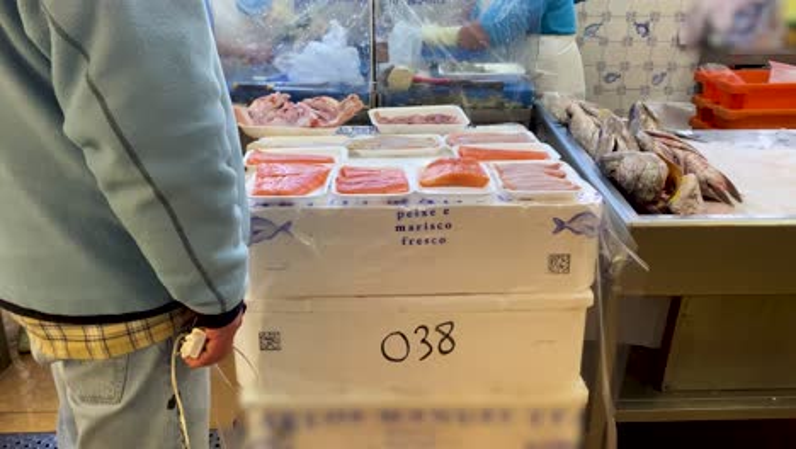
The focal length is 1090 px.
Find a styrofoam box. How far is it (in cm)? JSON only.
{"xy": [412, 346], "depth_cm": 194.7}
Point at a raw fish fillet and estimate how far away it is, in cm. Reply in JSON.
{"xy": [500, 153], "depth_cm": 207.1}
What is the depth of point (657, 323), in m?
2.090
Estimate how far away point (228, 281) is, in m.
1.519
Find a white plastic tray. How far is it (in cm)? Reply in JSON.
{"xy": [514, 148], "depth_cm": 211.1}
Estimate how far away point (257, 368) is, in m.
1.965
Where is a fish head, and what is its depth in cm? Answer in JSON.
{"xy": [636, 174], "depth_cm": 196.9}
